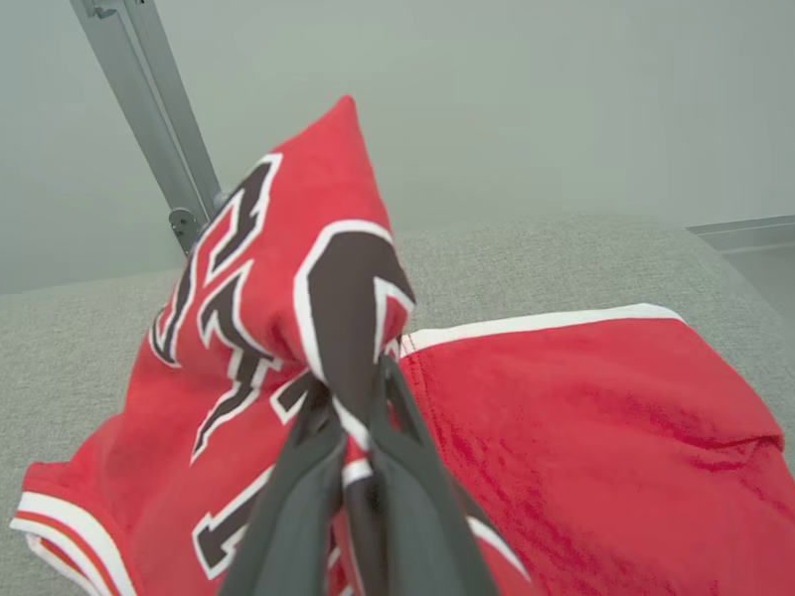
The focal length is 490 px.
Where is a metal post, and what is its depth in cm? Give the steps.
Position in the image: (140, 104)
Edges: (123, 113), (183, 86)
Size in the image = sqrt((183 - 123)^2 + (113 - 86)^2) = 66 px
Actual size: about 7.6 cm
Depth = focal length * actual size / size in the image = 490 * 7.6 / 66 = 56.4 cm
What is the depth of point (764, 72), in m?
0.571
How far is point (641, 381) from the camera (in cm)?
22.8
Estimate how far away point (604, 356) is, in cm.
24.4
